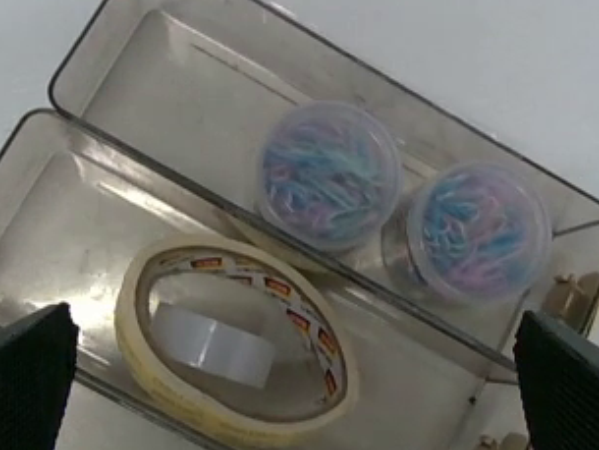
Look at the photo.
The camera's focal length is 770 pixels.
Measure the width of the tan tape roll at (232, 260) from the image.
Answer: around 0.102 meters
